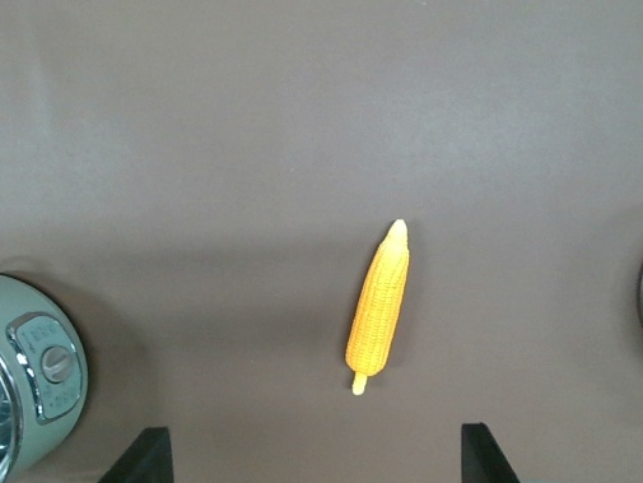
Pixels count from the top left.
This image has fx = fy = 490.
Operator: Give me the range from the camera to pixel x=306, y=314. Answer in inches. No need to be exact. Just the number.
Robot: 24
Operator: From the camera, how far is the corn at x=377, y=307? Answer in inches. No need to be exact. Just the number.
Robot: 22
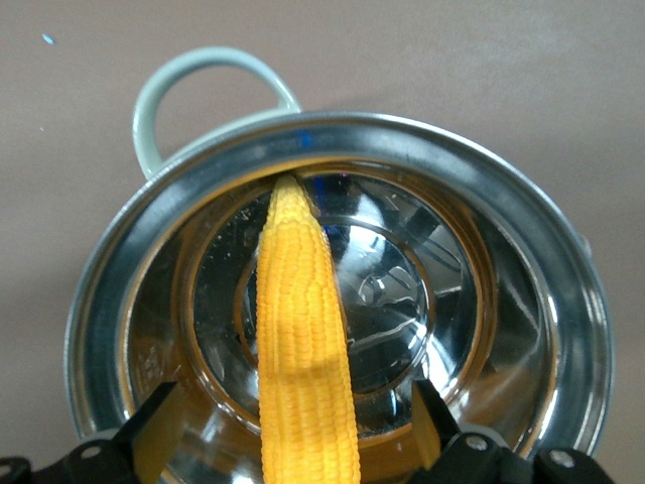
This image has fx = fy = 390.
Operator: Give me the range from the camera to the corn at x=302, y=342. Answer in inches. No need to be exact. Just the number.
Robot: 7
Operator: From the camera, how far is pixel x=547, y=54? Answer in inches. No need to be exact. Just the number.
Robot: 10
